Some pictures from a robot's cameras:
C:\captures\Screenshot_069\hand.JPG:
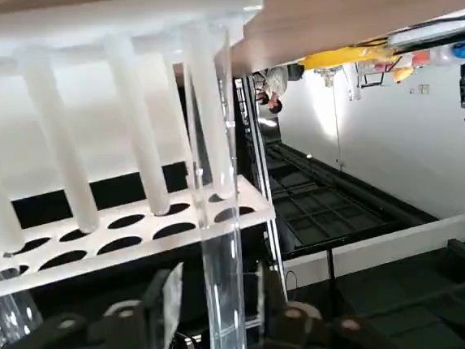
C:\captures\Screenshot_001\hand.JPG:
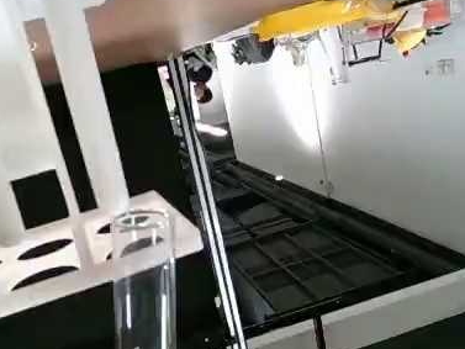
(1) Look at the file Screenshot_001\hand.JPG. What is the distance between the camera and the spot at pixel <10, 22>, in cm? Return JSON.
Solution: {"answer_cm": 13.8}
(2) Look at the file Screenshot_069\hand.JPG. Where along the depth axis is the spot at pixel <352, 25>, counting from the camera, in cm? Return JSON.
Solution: {"answer_cm": 27.2}
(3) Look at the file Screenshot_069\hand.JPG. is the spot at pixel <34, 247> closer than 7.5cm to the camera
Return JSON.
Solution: {"answer": false}
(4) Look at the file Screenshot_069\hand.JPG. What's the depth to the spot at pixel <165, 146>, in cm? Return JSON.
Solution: {"answer_cm": 16.7}
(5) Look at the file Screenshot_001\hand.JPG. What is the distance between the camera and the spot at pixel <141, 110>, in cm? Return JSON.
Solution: {"answer_cm": 130.1}
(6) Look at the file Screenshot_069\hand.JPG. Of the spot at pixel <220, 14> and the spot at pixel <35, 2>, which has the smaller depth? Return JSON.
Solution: {"answer": "spot at pixel <35, 2>"}
